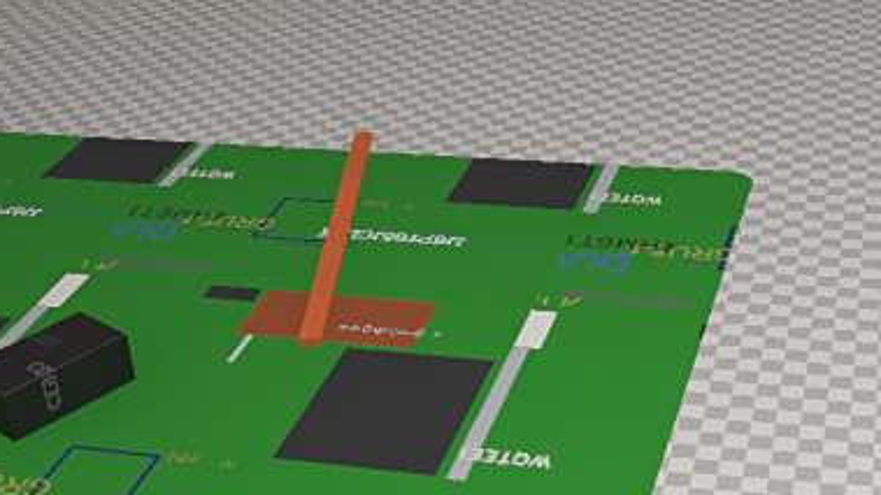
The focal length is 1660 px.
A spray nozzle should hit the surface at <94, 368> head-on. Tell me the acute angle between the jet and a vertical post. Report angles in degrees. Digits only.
90
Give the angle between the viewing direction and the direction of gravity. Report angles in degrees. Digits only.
63
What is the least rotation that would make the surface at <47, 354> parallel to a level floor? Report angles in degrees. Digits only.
0
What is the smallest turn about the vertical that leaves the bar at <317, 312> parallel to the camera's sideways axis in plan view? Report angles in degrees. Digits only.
86
